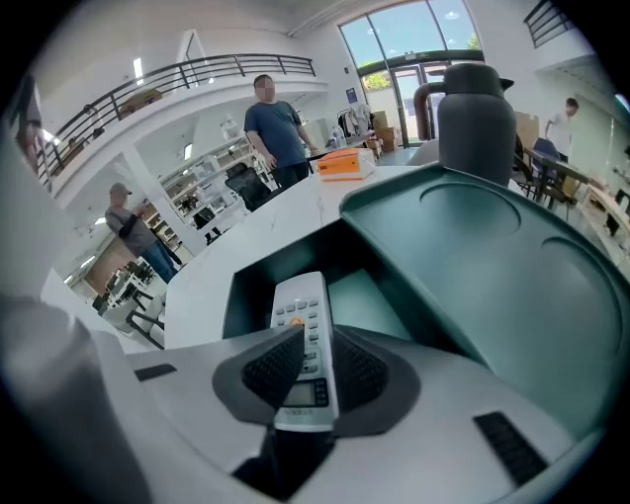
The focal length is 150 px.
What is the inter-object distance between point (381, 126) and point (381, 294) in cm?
483.7

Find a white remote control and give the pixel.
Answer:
[310,340]

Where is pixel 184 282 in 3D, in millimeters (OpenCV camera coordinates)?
(-331, 76, 308)

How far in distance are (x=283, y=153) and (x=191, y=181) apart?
211.46 inches

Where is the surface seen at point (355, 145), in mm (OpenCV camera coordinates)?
(392, -1046, 1262)

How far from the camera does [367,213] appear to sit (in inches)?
4.59

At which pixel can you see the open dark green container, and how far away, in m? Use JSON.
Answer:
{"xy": [358, 295], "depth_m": 0.135}

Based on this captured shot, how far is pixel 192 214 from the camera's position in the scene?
212.7 centimetres

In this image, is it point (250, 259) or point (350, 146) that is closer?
point (250, 259)

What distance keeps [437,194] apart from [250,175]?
2344 millimetres

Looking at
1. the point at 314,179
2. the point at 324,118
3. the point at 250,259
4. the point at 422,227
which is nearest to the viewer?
the point at 422,227

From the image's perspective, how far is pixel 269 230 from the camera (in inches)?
12.89

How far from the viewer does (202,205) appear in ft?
7.352

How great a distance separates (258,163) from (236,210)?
1192mm

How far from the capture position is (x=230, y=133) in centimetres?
222.6

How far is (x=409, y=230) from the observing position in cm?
9.0

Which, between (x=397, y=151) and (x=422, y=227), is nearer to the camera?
(x=422, y=227)

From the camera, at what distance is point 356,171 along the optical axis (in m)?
0.358

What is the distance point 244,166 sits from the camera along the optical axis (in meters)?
1.921
